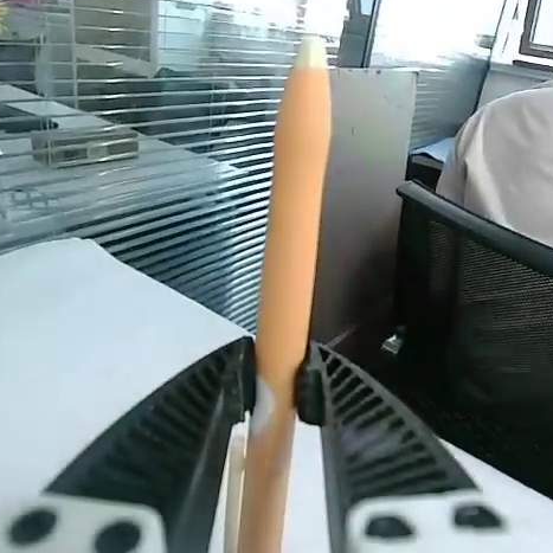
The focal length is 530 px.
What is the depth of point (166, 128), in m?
0.80
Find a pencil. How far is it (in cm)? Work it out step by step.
Pixel: (296, 222)
Endpoints: (259, 294), (312, 299)
Size in the image = sqrt((312 - 259)^2 + (299 - 294)^2) = 53 px
Real size ≈ 1.3 cm
Depth = focal length * real size / size in the image = 530 * 1.3 / 53 = 13.0 cm
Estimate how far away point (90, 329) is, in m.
0.55
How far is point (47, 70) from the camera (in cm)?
63.4
